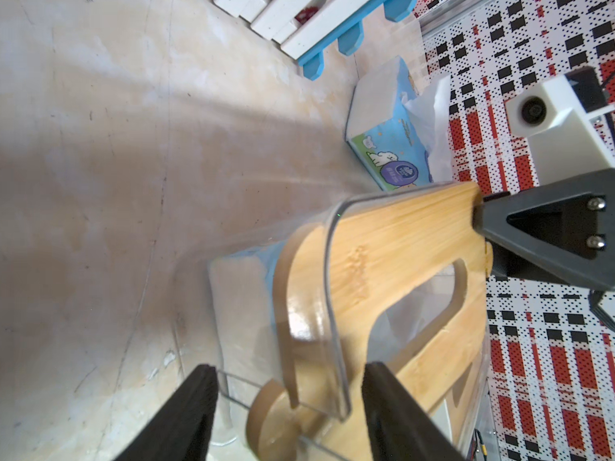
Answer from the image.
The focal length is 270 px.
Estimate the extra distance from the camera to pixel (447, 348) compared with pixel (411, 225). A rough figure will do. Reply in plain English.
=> My estimate is 1 inch.
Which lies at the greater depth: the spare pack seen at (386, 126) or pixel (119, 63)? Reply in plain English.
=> The spare pack seen at (386, 126), it's more distant.
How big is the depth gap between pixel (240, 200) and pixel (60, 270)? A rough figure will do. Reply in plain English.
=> Around 3 inches deeper.
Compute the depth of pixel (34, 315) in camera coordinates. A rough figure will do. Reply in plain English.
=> Its depth is about 4 inches.
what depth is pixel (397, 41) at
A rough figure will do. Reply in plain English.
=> Maybe 19 inches.
